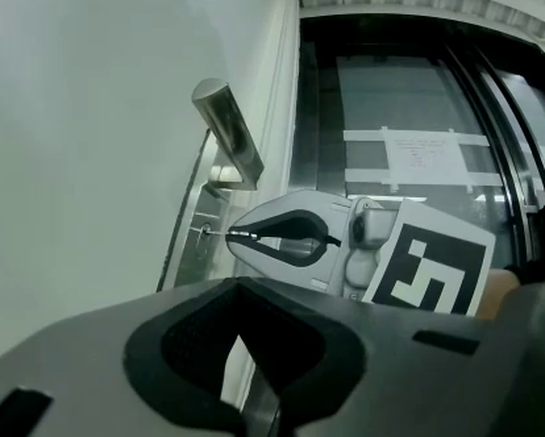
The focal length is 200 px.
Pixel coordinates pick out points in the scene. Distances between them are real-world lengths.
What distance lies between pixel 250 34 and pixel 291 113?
0.623 feet

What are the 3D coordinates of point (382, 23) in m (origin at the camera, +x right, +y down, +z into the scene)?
(0.753, -1.137, 0.817)

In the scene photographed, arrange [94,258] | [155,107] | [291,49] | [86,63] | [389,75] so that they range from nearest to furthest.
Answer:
[86,63], [94,258], [155,107], [291,49], [389,75]

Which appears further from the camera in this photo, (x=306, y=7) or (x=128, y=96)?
(x=306, y=7)

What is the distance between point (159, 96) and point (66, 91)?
78 millimetres

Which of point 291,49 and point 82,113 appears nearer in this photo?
point 82,113

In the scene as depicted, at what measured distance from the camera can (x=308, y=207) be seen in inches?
6.98

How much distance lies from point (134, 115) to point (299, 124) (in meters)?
0.636

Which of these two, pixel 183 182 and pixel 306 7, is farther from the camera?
pixel 306 7

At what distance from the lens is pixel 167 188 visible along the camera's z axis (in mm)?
156

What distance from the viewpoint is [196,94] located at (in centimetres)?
9.5

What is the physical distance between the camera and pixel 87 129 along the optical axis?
0.076 m

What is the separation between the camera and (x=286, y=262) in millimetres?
172

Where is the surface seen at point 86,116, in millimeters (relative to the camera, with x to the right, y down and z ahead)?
(-106, -56, 73)

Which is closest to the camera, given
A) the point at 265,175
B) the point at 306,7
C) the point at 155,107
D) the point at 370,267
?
the point at 155,107

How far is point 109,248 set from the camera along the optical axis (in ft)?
0.352

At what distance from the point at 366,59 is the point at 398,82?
0.237 metres

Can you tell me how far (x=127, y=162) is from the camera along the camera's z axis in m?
0.110

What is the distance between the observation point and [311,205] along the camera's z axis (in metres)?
0.177

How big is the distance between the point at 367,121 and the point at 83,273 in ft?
3.046

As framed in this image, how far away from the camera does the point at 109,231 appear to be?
0.347 ft

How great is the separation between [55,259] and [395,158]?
0.862 m

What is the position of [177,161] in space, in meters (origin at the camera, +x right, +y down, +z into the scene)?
(-0.087, -0.051, 0.162)
